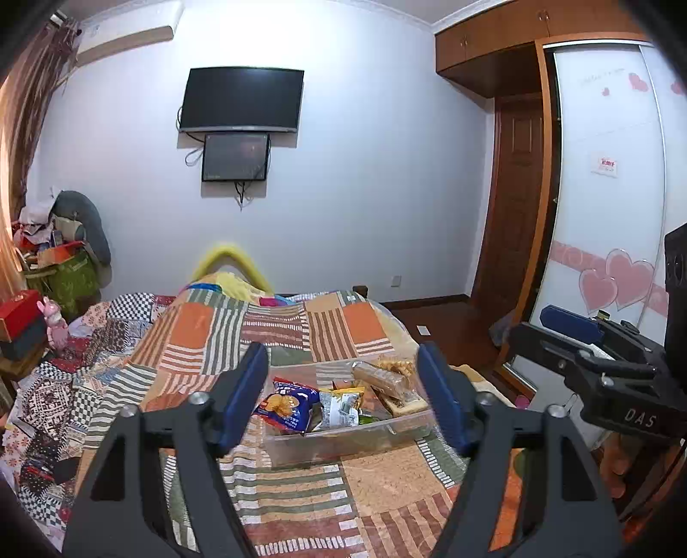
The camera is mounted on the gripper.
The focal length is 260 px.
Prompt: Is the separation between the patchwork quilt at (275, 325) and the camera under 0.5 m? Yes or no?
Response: No.

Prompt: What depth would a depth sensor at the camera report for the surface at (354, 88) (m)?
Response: 1.45

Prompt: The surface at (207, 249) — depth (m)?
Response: 1.50

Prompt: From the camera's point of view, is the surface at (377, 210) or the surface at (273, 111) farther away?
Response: surface at (377, 210)

